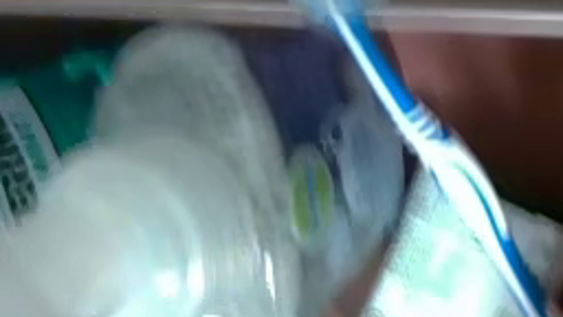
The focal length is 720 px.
camera to the spot at <443, 1> distance pls
Answer in mm. A rough figure will do. 232
Is the camera closer to the spot at <526, 177> than to the spot at <359, 221>? Yes or no? no
Where along the depth axis is the spot at <5, 84>, counting from the camera in mm? A rough figure will do. 221
How far does the spot at <421, 208> lie from the point of view of this shot in mm? A rough figure will do. 223
How far is the spot at <199, 247> from where the picture was taken in mm? A rough figure will do. 144
Find the real distance, not the image one, between the spot at <5, 84> and the spot at <199, 247>. Answer in mm. A rough figure will do. 106
Estimate how far from the lens the spot at <166, 75> is. Answer in mm. A rough figure will do. 168
